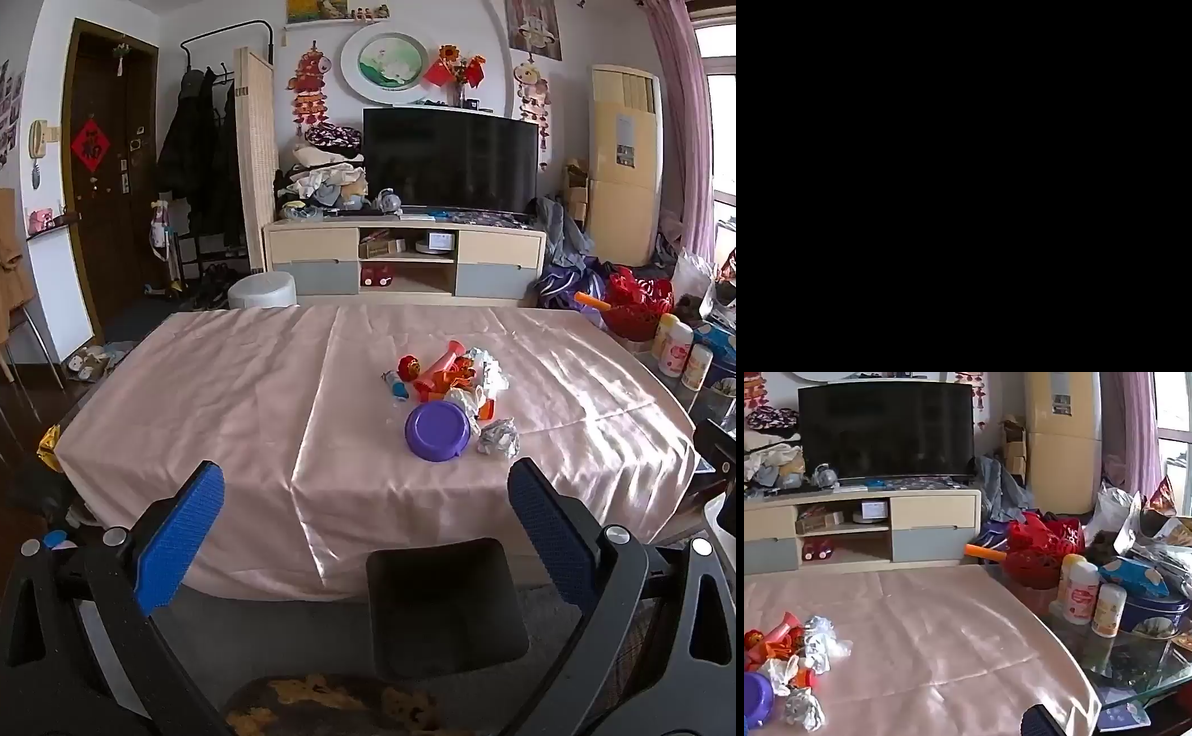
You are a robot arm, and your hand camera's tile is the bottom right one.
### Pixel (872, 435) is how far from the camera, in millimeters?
Somewhere near 1926 millimeters.

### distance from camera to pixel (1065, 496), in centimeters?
Somewhere near 203.0 centimeters.

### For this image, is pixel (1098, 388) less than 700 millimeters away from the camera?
No.

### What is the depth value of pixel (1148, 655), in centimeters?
Around 52.8 centimeters.

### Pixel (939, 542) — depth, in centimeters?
That's 182.6 centimeters.

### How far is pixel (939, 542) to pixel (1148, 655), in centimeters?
Roughly 140.3 centimeters.

